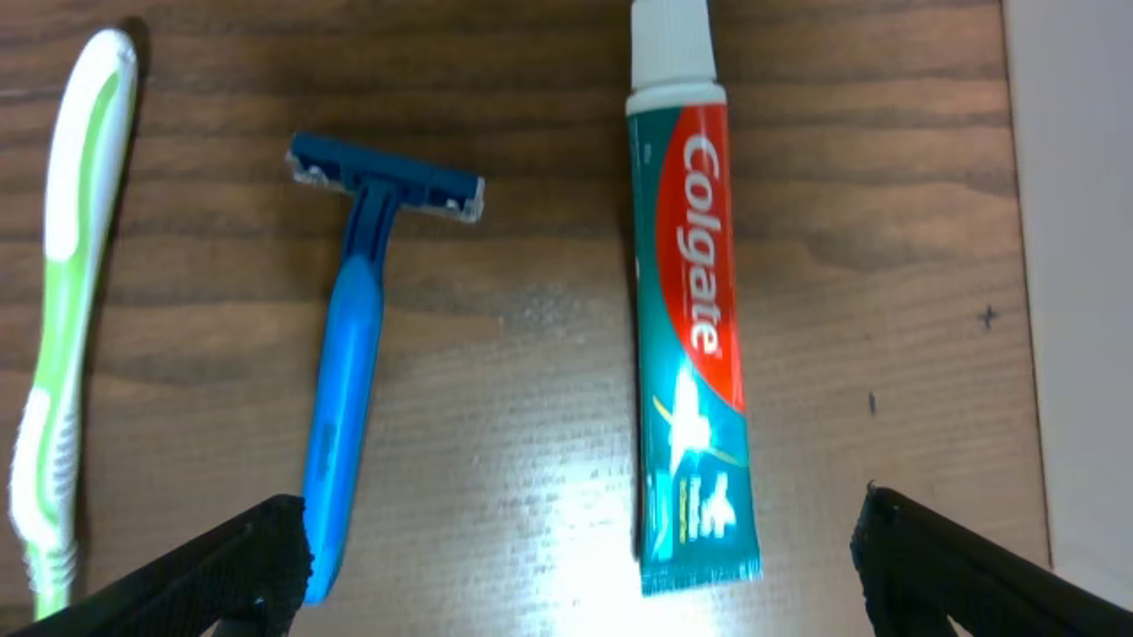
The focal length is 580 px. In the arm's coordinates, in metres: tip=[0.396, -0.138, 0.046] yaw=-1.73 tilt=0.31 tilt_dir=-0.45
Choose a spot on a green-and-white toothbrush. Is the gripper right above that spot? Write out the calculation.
Green-and-white toothbrush: at (96, 112)
Where the gripper would land: (549, 416)
Gap right in the image ≈ -0.093 m
Gap up in the image ≈ 0.071 m
Image right, in the arm's axes = (cos(yaw), sin(yaw)) = (cos(-1.73), sin(-1.73)) = (-0.159, -0.987)
Image up, in the arm's axes = (-sin(yaw), cos(yaw)) = (0.987, -0.159)
Move = gap right × image right + gap up × image up = -0.093 × (-0.159, -0.987) + 0.071 × (0.987, -0.159) = (0.085, 0.081) m
Goal = tip + move = (0.396, -0.138) + (0.085, 0.081) = (0.481, -0.057) m
Length of the move = √(0.085² + 0.081²) = 0.117 m
Lined up (within 0.02 m)? 0.117 ≥ 0.02, so no
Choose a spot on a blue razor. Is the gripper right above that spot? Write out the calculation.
Blue razor: at (392, 183)
Where the gripper would land: (549, 416)
Gap right in the image ≈ -0.035 m
Gap up in the image ≈ 0.057 m
Image right, in the arm's axes = (cos(yaw), sin(yaw)) = (cos(-1.73), sin(-1.73)) = (-0.159, -0.987)
Image up, in the arm's axes = (-sin(yaw), cos(yaw)) = (0.987, -0.159)
Move = gap right × image right + gap up × image up = -0.035 × (-0.159, -0.987) + 0.057 × (0.987, -0.159) = (0.062, 0.025) m
Goal = tip + move = (0.396, -0.138) + (0.062, 0.025) = (0.458, -0.113) m
Length of the move = √(0.062² + 0.025²) = 0.067 m
Lined up (within 0.02 m)? 0.067 ≥ 0.02, so no
